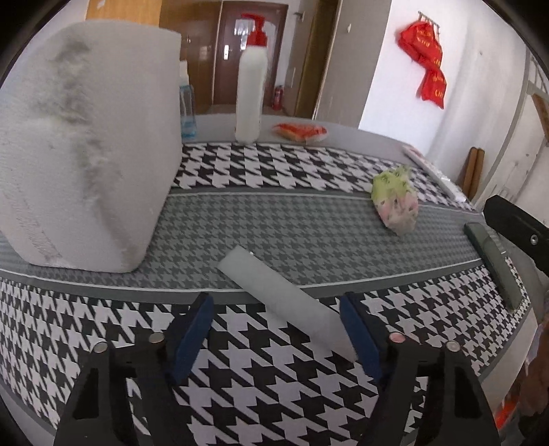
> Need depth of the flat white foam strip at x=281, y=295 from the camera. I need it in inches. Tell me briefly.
Measured from the camera, the flat white foam strip at x=281, y=295 is 5.1 inches away.
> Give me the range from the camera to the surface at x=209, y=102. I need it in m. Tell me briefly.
The z-distance from the camera to the surface at x=209, y=102 is 2.750 metres.
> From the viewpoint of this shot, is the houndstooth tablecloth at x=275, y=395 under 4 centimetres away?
no
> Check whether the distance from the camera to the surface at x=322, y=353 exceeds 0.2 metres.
no
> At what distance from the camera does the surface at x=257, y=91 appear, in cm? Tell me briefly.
From the viewpoint of this photo, the surface at x=257, y=91 is 22.7 centimetres away.
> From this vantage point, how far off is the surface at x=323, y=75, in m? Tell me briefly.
From where the picture was taken, the surface at x=323, y=75 is about 1.490 metres away.
